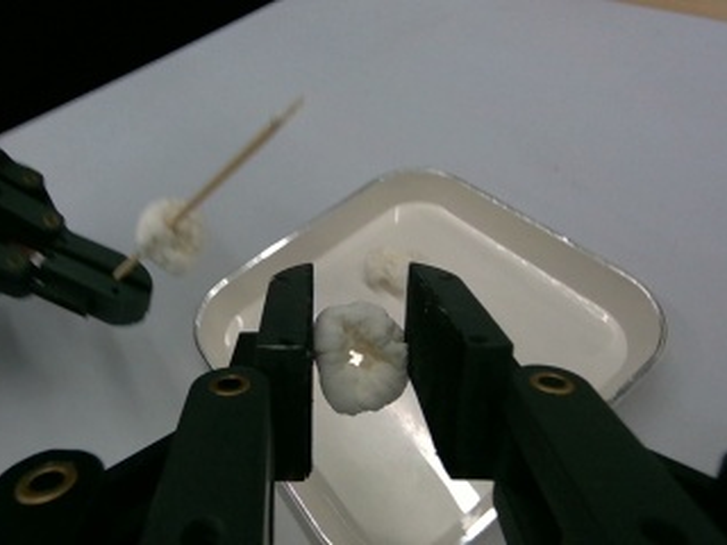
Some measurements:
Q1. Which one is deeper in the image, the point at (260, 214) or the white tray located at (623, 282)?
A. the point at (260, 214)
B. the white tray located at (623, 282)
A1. A

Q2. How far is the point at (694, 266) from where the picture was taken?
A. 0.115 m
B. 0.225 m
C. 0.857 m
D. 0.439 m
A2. B

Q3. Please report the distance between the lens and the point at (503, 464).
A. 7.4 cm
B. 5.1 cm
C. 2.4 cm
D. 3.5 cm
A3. A

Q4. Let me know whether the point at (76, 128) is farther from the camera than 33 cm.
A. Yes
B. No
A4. A

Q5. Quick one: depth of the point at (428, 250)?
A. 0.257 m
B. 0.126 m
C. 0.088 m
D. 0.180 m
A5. A

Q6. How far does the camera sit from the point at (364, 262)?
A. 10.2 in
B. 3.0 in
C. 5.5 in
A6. A

